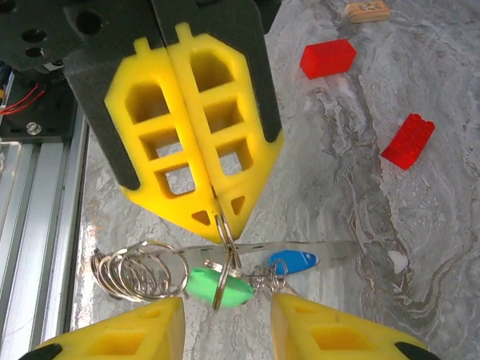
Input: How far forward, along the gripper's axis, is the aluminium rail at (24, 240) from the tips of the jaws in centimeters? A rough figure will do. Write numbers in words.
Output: Sixteen centimetres.
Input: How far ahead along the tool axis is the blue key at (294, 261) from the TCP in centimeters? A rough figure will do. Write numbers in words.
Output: Fifteen centimetres.
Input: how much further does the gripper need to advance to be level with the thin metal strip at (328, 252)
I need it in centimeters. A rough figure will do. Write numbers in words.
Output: Seventeen centimetres.
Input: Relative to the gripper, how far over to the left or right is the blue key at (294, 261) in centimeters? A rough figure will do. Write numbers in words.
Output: Six centimetres to the right.
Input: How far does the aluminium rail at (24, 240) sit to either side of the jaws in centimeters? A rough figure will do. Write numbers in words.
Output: Eighteen centimetres to the left.
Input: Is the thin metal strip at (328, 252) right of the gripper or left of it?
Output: Right.
